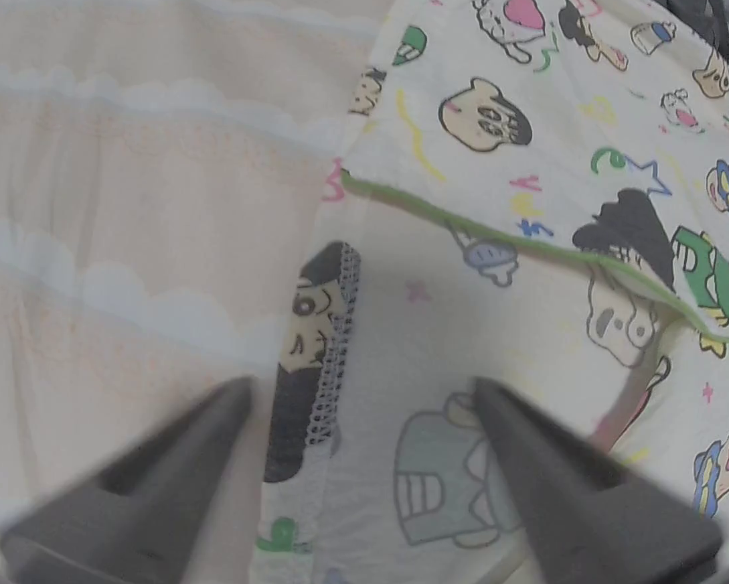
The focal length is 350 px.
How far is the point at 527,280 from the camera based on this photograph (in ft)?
0.345

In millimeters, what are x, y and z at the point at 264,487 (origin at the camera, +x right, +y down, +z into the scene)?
(-25, 50, 83)

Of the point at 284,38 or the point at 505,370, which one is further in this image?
the point at 284,38

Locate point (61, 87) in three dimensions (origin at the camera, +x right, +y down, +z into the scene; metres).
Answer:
(-0.140, -0.084, 0.107)

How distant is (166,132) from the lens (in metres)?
0.108

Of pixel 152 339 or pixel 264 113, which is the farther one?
pixel 264 113

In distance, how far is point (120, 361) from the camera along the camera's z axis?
8.7cm

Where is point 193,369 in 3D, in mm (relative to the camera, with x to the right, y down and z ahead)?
(-45, 22, 88)

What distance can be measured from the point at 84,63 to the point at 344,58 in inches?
5.04

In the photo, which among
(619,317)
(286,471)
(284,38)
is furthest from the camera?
(284,38)

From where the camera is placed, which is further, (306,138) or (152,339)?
(306,138)

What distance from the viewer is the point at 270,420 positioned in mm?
89

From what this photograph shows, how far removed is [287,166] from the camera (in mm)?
108

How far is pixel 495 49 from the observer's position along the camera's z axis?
5.41 inches

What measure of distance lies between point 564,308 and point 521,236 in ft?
0.092

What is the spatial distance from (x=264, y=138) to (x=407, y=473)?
0.367 feet

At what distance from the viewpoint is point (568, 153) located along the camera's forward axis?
12.2 cm

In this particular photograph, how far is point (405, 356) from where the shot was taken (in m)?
0.094

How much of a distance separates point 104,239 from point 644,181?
0.707ft

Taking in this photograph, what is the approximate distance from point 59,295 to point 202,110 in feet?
0.273

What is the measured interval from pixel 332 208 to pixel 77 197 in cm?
9.2

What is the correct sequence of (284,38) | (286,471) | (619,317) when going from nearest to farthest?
(286,471), (619,317), (284,38)

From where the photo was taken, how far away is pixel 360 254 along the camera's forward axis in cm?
10.0
